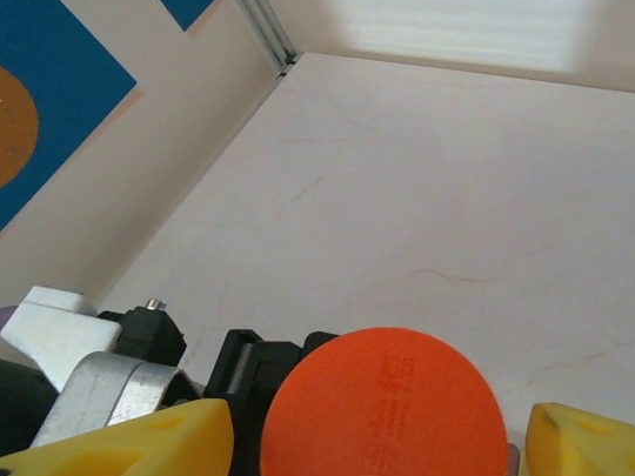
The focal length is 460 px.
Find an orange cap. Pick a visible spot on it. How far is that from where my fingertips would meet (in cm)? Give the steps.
Where the fingertips would meet: at (379, 423), depth ≈ 9.4 cm
Orange cap: at (383, 447), depth ≈ 8.0 cm
Forward = object depth - fingertip depth = 8.0 - 9.4 = -1.4 cm
Right of the fingertips ≈ 0.1 cm
Down from the fingertips ≈ -0.1 cm
Straight-line distance = √(forward² + right² + down²) = √((-1.4)² + 0.1² + (-0.1)²) = 1.4 cm
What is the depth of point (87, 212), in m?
0.661
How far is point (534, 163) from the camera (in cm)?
51.5
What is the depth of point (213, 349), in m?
0.537
